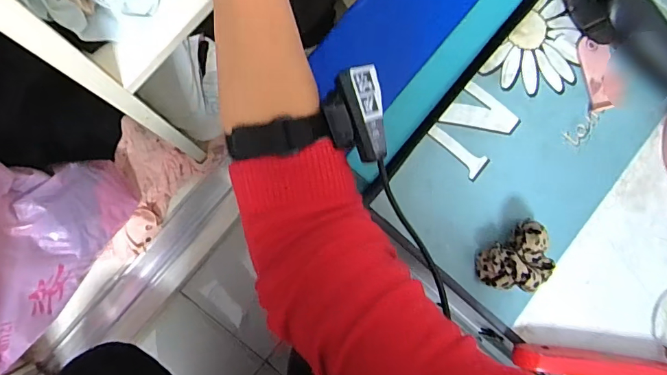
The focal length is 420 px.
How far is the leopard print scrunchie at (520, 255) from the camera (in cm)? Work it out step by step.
Edge pixels: (474, 263), (555, 263)
True size ~ 6.7 cm
Size in the image = 555 - 474 = 81 px
Depth = focal length * true size / size in the image = 420 * 6.7 / 81 = 34.7 cm
